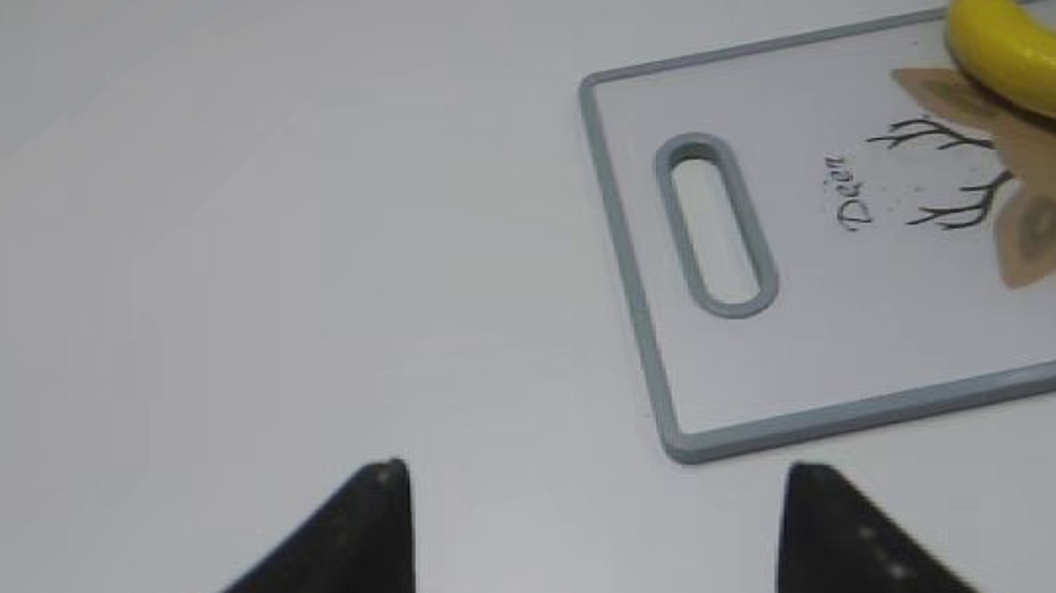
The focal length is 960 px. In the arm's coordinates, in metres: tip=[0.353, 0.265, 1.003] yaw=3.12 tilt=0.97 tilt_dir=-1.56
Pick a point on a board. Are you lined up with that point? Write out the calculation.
Board: at (885, 406)
Spot straight below the gripper: below the picture
Gap right in the picture ~ 0.108 m
Gap up in the picture ~ 0.139 m
Picture right, in the arm's axes = (cos(yaw), sin(yaw)) = (cos(3.12), sin(3.12)) = (-1.000, 0.022)
Picture up, in the arm's axes = (-sin(yaw), cos(yaw)) = (-0.022, -1.000)
Move = gap right * picture right + gap up * picture up = 0.108 * (-1.000, 0.022) + 0.139 * (-0.022, -1.000) = (-0.111, -0.137) m
Goal = tip + move = (0.353, 0.265) + (-0.111, -0.137) = (0.242, 0.128) m
Length of the move = sqrt((-0.111)**2 + (-0.137)**2) = 0.176 m
Lined up (within 0.02 m)? 0.176 >= 0.02, so no
